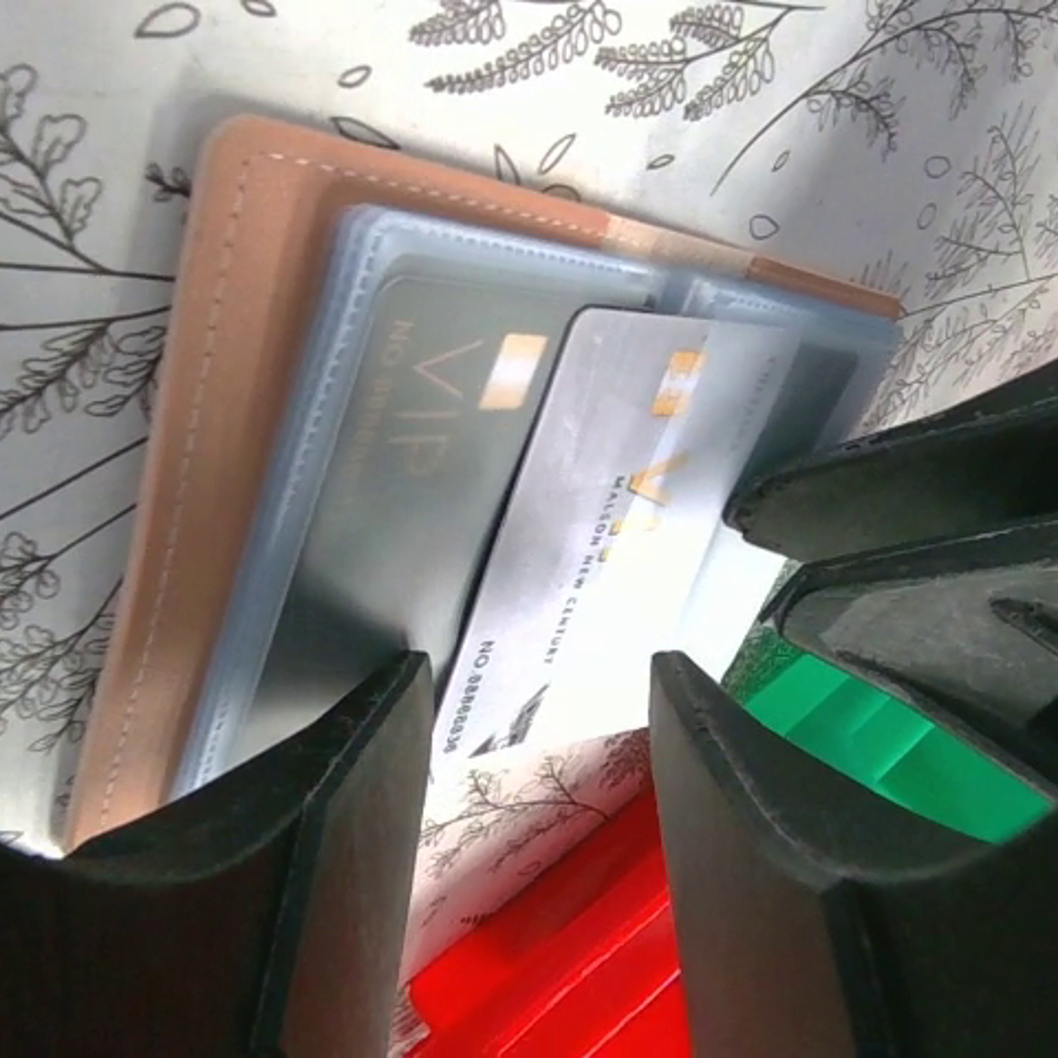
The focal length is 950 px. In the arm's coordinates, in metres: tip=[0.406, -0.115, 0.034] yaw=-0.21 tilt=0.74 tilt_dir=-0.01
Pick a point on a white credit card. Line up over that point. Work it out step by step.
White credit card: pixel (664, 386)
Where the gripper would land: (501, 623)
Error right in the image ≈ 0.033 m
Error up in the image ≈ 0.032 m
Image right, in the arm's axes = (cos(yaw), sin(yaw)) = (cos(-0.21), sin(-0.21)) = (0.978, -0.208)
Image up, in the arm's axes = (-sin(yaw), cos(yaw)) = (0.208, 0.978)
Move = error right · image right + error up · image up = 0.033 · (0.978, -0.208) + 0.032 · (0.208, 0.978) = (0.039, 0.024) m
Goal = tip + move = (0.406, -0.115) + (0.039, 0.024) = (0.445, -0.091) m
Distance to move = √(0.039² + 0.024²) = 0.046 m
Already lined up (within 0.02 m)? 0.046 ≥ 0.02, so no
